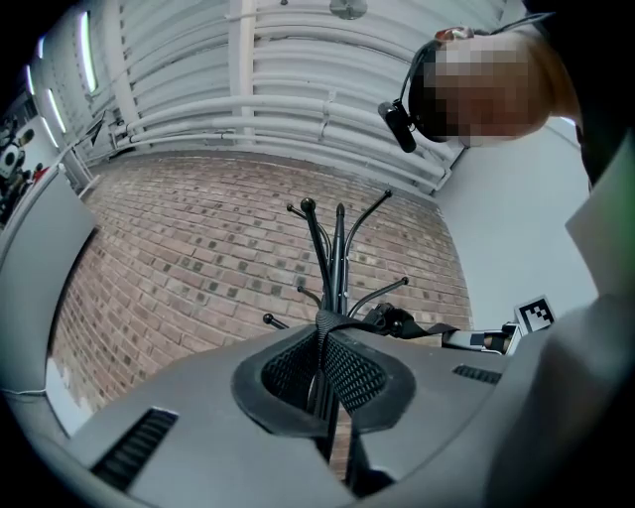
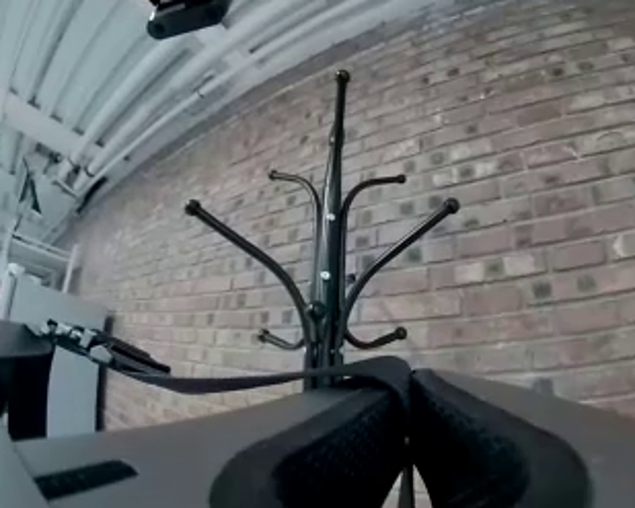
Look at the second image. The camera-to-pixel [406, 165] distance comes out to 75cm.
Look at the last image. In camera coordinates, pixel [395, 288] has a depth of 67cm.
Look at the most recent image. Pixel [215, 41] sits 125cm from the camera.
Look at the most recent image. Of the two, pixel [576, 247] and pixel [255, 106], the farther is pixel [255, 106].
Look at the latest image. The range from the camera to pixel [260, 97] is 139cm.
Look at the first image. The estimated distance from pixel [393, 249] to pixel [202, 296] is 93cm.
